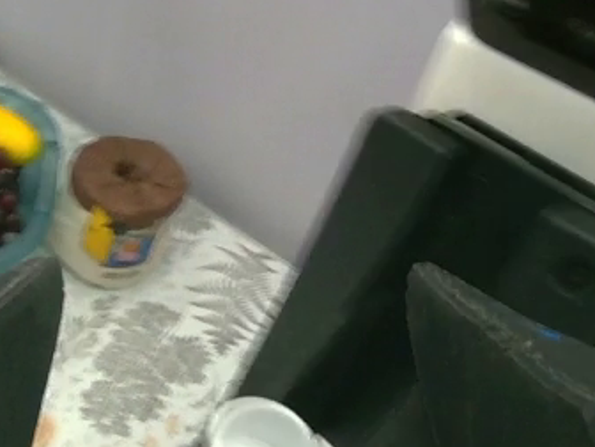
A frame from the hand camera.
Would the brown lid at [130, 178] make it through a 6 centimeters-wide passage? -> No.
